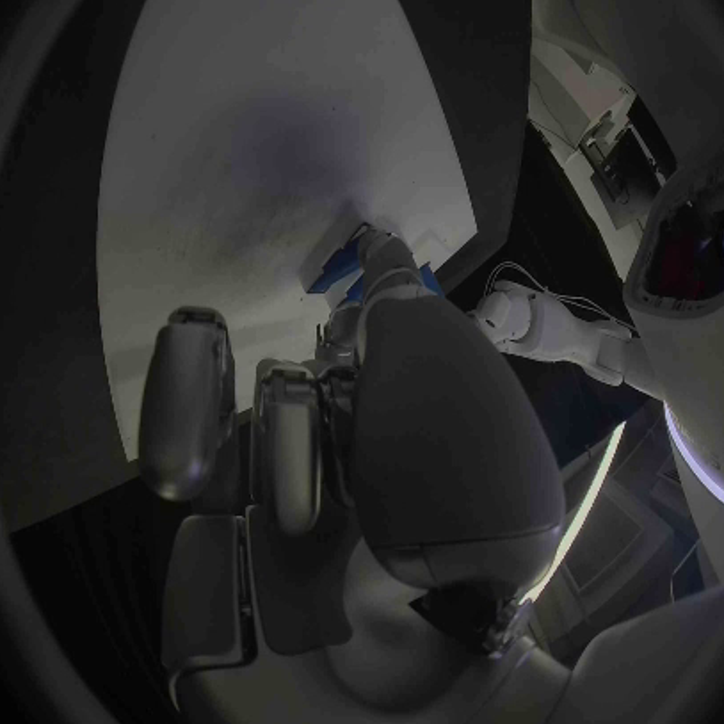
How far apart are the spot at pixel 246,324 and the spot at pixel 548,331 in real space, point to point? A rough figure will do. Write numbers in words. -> fifty-one centimetres
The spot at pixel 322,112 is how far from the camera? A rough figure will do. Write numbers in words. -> seven centimetres
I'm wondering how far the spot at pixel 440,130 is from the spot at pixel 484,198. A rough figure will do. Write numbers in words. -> eighteen centimetres
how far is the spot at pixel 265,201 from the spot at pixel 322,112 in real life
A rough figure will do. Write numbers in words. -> four centimetres
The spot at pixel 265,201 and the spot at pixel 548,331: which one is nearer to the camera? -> the spot at pixel 265,201
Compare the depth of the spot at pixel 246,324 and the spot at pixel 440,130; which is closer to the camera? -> the spot at pixel 440,130
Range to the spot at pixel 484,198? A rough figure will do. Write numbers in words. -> twenty-five centimetres
